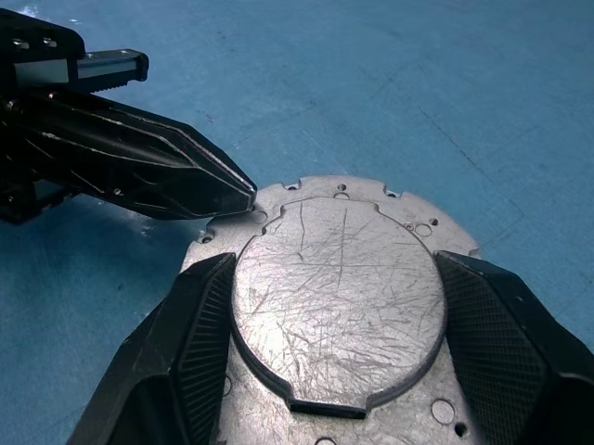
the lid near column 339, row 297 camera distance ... 91 millimetres
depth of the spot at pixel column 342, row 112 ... 198 millimetres
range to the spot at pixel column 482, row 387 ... 75 millimetres
